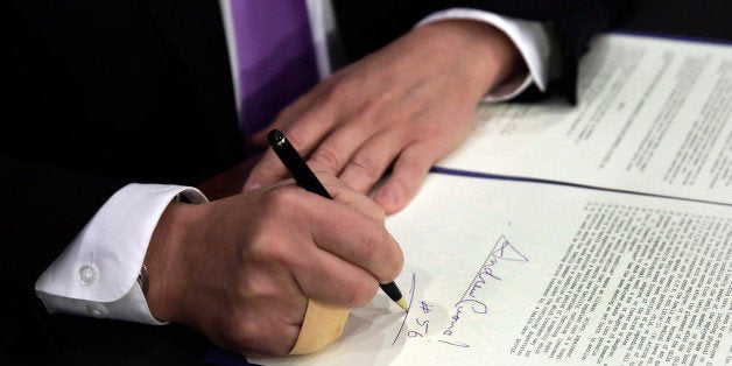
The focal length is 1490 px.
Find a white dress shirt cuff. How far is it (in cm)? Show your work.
Position in the image: (110, 257)
Opposite edges: (67, 312), (166, 185)
Size in pixels = √((166 - 67)² + (312 - 185)²) = 161 px
Physical size ≈ 8.5 cm
Depth = focal length × physical size / size in pixels = 1490 × 8.5 / 161 = 78.7 cm
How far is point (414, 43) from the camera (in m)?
0.971
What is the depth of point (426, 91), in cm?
93.8
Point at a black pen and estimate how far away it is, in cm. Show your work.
Position in the image: (316, 188)
Opposite edges: (269, 132), (405, 309)
Size in pixels = √((405 - 269)² + (309 - 132)²) = 223 px
Physical size ≈ 11.3 cm
Depth = focal length × physical size / size in pixels = 1490 × 11.3 / 223 = 75.5 cm
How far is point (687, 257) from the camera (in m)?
0.784
